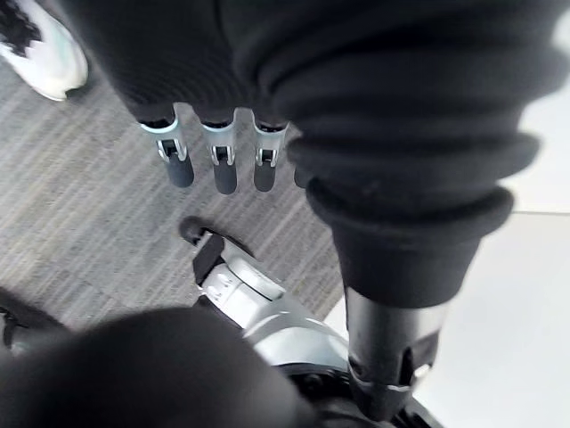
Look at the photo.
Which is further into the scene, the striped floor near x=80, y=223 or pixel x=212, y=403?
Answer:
The striped floor near x=80, y=223 is more distant.
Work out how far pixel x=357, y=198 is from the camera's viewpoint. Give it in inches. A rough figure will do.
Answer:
Somewhere near 3 inches.
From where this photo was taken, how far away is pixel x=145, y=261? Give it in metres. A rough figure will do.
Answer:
It's 0.56 metres away.
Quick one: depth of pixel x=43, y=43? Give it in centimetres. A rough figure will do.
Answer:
About 42 centimetres.
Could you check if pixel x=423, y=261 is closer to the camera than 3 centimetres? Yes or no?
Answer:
no
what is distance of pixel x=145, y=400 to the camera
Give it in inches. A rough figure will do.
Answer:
Roughly 2 inches from the viewpoint.
